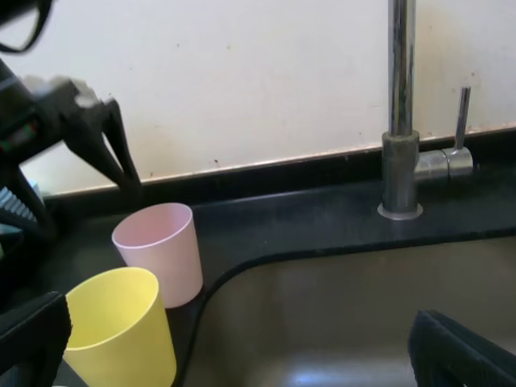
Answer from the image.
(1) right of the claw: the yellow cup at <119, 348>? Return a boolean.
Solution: false
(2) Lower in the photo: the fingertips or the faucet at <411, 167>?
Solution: the fingertips
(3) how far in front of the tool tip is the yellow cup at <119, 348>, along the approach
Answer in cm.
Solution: about 7.6 centimeters
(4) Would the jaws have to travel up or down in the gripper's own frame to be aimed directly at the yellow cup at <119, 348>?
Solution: down
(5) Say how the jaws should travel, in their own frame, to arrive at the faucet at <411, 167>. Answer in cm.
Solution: 18.0 centimeters to the right, then 7.5 centimeters down, then 28.3 centimeters forward
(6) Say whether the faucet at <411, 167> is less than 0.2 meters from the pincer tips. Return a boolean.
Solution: false
